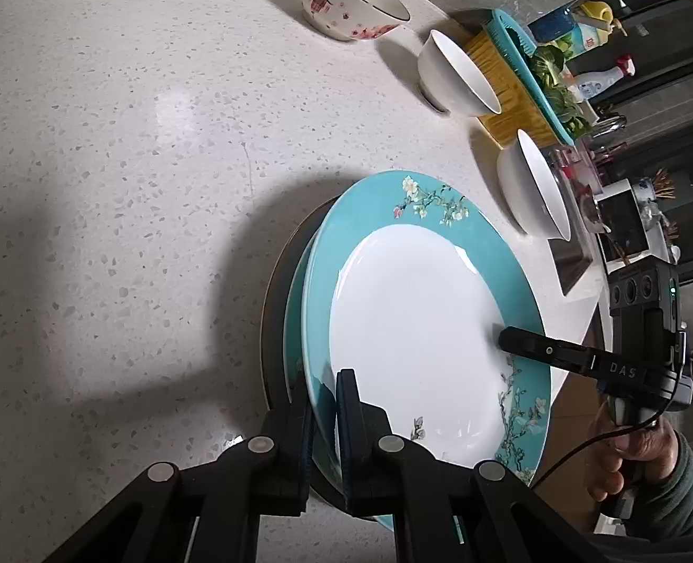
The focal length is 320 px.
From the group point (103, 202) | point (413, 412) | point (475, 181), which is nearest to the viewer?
point (103, 202)

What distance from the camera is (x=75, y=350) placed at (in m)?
0.102

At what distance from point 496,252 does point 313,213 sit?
0.485ft

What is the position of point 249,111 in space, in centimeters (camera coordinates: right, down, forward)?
(-6.1, -11.2, 18.6)

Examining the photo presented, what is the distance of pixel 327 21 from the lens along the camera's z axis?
24.1 centimetres

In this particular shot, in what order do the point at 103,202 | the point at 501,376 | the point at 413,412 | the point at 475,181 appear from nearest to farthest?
the point at 103,202, the point at 413,412, the point at 501,376, the point at 475,181

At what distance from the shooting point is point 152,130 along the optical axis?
0.144 metres

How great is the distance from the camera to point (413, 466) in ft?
0.216

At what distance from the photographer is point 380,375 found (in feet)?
0.543

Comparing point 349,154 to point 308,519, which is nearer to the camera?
point 308,519

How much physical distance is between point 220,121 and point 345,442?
18.5 cm

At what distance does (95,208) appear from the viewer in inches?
4.70

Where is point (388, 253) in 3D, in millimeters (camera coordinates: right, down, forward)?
(25, -17, 191)

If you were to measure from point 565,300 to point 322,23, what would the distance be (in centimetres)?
60.7

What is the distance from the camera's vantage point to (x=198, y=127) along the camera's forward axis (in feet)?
0.530

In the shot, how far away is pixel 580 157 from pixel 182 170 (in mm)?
1352

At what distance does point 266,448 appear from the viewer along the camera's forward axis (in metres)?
0.070

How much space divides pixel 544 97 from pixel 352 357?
0.484 m

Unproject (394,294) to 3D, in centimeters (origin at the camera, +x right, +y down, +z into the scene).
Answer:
(2.8, 0.7, 18.9)

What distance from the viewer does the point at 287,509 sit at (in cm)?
6.1

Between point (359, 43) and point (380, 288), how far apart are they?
29.1 cm

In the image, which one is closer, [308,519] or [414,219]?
[308,519]
